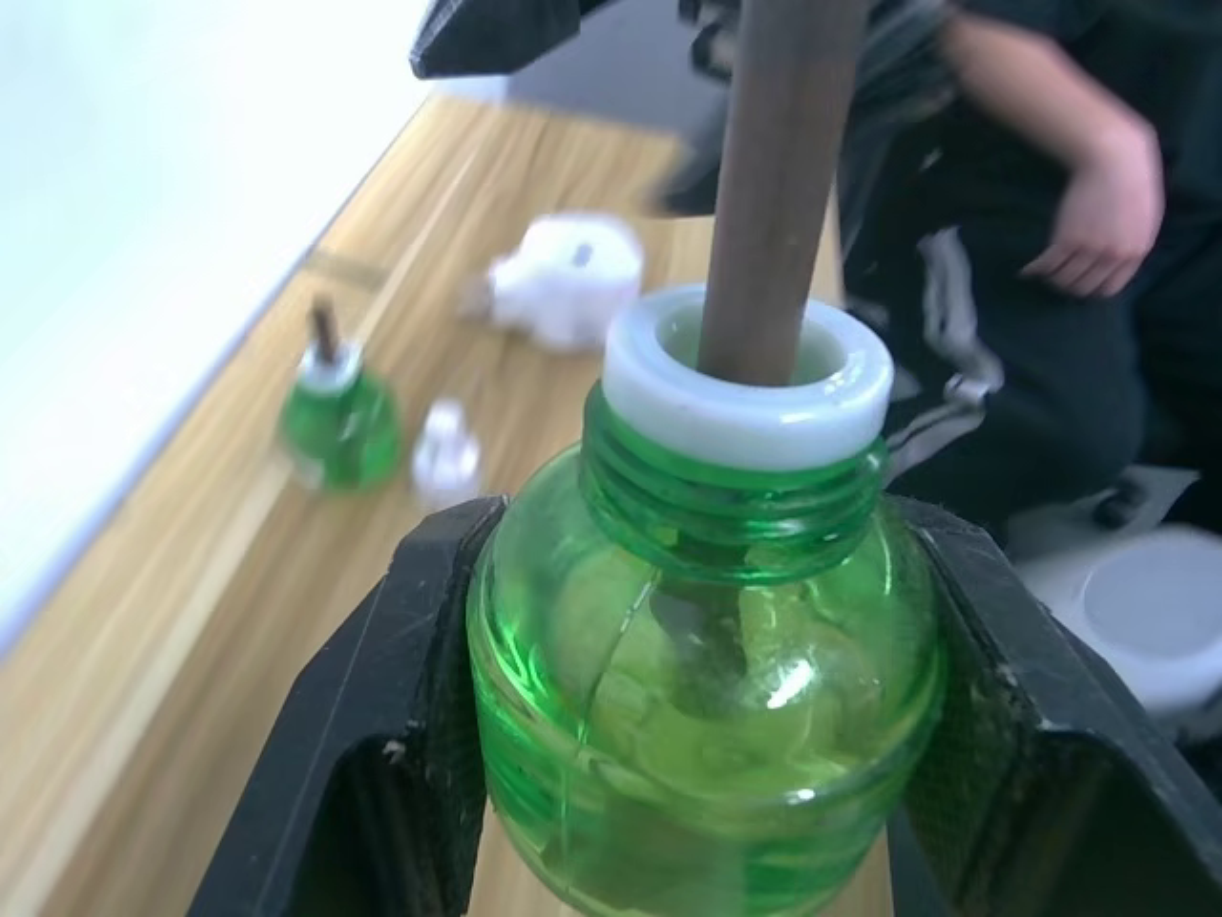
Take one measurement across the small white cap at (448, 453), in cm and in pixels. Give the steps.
True size ≈ 2.5 cm
Edges: (413, 456), (480, 451)
Apparent size = √((480 - 413)² + (456 - 451)²) = 67 px
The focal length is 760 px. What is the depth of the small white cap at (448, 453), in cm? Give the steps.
Depth = focal length × true size / apparent size = 760 × 2.5 / 67 = 28.4 cm
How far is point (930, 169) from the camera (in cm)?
84.6
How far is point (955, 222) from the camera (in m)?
0.832
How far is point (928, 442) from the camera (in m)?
0.844
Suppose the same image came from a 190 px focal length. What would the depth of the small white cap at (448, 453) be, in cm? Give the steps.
Depth = focal length × true size / apparent size = 190 × 2.5 / 67 = 7.1 cm
